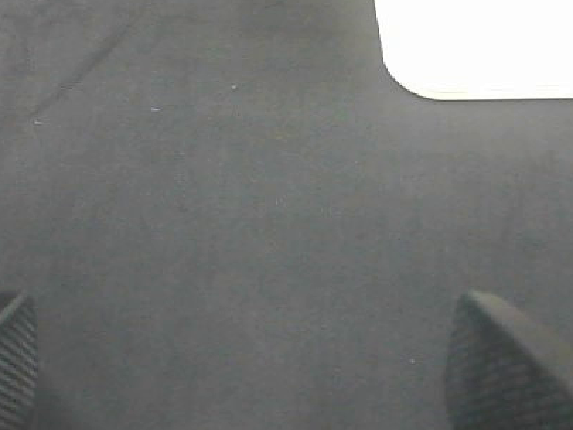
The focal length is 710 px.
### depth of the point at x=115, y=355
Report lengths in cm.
33.2 centimetres

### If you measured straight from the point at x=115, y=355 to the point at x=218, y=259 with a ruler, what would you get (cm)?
6.7 centimetres

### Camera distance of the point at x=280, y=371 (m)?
0.333 metres

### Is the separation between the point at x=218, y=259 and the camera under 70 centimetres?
yep

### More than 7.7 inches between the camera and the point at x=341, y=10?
yep

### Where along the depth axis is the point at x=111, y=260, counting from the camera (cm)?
35.4 centimetres

